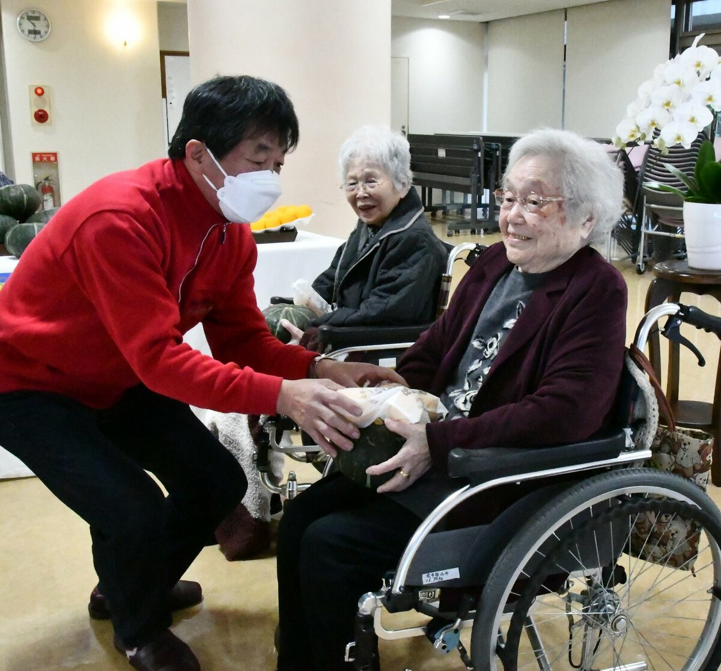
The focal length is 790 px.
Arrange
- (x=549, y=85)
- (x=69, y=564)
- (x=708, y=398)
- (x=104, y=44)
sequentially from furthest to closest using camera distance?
(x=549, y=85)
(x=104, y=44)
(x=708, y=398)
(x=69, y=564)

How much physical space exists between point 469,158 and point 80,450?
7.75m

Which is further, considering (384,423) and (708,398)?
(708,398)

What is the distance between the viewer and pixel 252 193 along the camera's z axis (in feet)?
5.04

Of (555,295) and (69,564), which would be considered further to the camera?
(69,564)

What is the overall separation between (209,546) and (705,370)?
8.84ft

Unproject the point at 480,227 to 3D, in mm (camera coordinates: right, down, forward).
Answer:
(1353, -1211, 8867)

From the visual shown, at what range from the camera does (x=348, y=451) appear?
4.75 ft

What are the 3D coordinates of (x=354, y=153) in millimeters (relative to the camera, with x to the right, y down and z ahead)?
(-18, -569, 2463)

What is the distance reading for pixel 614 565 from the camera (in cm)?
146

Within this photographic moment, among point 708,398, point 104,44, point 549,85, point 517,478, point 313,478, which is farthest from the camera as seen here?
point 549,85

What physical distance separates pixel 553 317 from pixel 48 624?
1427 millimetres

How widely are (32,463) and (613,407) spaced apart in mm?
1121

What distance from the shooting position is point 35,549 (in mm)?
2287

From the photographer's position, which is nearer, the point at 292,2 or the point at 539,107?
the point at 292,2

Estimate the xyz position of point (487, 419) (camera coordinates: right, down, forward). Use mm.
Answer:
(224, 148, 1395)

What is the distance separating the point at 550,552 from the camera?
4.17ft

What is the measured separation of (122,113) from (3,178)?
4.96 m

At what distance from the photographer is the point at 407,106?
12289 mm

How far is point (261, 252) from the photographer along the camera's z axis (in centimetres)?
305

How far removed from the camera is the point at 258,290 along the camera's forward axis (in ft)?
10.2

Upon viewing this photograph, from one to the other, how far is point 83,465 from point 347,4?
301 centimetres

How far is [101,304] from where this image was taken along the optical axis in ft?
4.64
